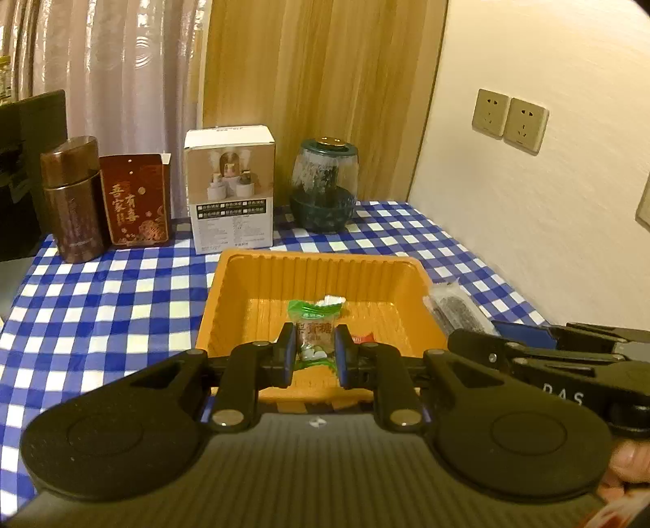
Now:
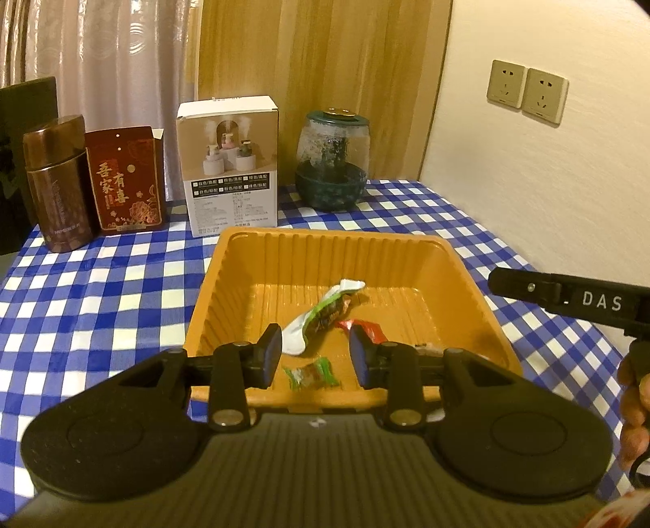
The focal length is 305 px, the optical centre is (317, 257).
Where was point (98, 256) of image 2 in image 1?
[110, 269]
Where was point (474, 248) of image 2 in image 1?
[453, 268]
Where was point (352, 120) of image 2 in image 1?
[342, 150]
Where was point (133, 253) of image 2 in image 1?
[142, 267]
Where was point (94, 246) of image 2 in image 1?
[105, 259]
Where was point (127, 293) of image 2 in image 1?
[138, 304]
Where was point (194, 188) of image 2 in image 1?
[199, 211]
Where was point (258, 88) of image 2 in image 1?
[258, 114]
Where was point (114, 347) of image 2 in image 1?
[128, 351]
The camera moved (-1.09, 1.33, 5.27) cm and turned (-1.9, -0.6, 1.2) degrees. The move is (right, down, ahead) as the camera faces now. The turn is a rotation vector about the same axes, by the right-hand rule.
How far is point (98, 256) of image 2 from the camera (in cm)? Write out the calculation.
In image 1: (110, 269)
Lens distortion: too large to triangulate
Estimated depth ≈ 35.7 cm
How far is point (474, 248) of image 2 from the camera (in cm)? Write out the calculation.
In image 1: (453, 268)
Lens distortion: too large to triangulate
Estimated depth ≈ 48.0 cm
